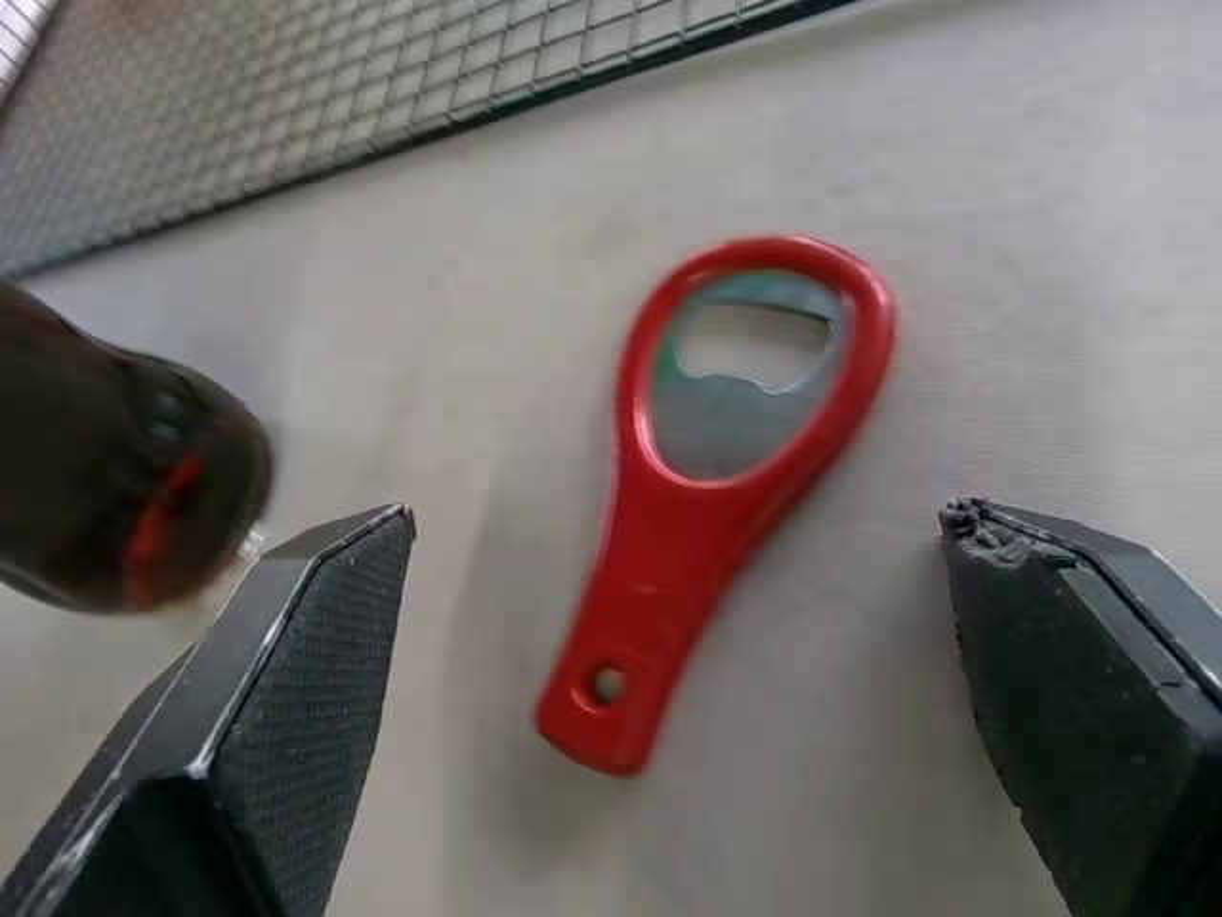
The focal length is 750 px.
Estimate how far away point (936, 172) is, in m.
0.115
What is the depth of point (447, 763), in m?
0.115
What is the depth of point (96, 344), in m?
0.146
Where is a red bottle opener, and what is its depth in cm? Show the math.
Pixel: (711, 476)
Edge pixels: (540, 699), (828, 244)
Size in the image = sqrt((828 - 540)^2 + (699 - 244)^2) = 538 px
True size ≈ 7.9 cm
Distance from the camera = focal length * true size / size in the image = 750 * 7.9 / 538 = 11.0 cm
